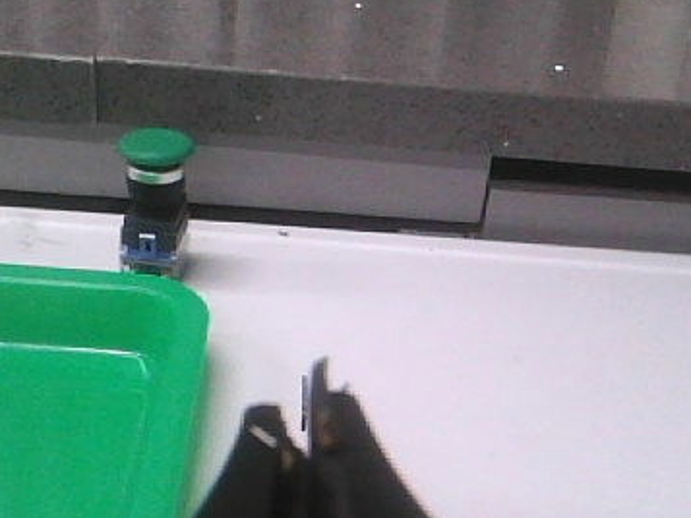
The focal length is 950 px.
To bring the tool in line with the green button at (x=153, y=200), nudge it left.
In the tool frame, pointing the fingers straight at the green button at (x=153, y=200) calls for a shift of 7.1 cm to the left and 8.7 cm down.
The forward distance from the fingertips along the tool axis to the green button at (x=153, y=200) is 34.1 cm.
